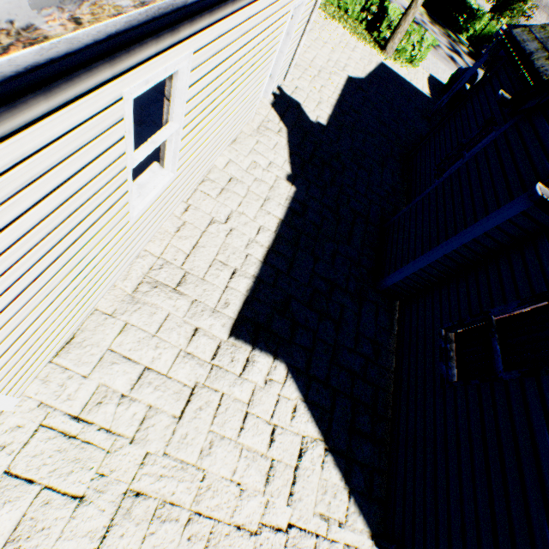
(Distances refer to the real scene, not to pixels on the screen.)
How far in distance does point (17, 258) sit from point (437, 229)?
223 inches

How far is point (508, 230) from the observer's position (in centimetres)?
397

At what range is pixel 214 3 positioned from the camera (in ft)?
8.26

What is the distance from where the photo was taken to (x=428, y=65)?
624 inches

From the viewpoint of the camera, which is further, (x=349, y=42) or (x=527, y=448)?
(x=349, y=42)

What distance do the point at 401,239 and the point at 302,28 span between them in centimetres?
601

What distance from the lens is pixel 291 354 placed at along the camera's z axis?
4387mm

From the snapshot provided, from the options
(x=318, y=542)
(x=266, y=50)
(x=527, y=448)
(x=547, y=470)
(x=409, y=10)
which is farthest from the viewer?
(x=409, y=10)

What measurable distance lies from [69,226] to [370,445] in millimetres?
4788

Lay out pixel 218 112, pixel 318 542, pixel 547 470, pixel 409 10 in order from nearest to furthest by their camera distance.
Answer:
pixel 547 470 → pixel 318 542 → pixel 218 112 → pixel 409 10

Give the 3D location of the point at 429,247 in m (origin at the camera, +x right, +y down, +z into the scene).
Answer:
(2.77, -0.48, 4.91)

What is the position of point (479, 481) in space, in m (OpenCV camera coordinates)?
(2.27, 2.30, 3.05)

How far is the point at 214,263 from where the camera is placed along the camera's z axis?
15.0 ft

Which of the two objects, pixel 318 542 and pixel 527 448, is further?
pixel 318 542

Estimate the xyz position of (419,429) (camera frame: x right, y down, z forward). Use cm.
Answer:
(212, 227, 402)

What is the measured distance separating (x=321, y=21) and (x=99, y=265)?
14.8 meters

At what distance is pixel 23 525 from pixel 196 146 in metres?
4.63

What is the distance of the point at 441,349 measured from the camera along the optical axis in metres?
4.34

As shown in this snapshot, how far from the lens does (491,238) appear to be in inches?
163

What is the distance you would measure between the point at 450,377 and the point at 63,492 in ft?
16.2

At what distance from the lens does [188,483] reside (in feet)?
10.4

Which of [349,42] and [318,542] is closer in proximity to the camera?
[318,542]

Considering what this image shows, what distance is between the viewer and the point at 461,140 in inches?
272
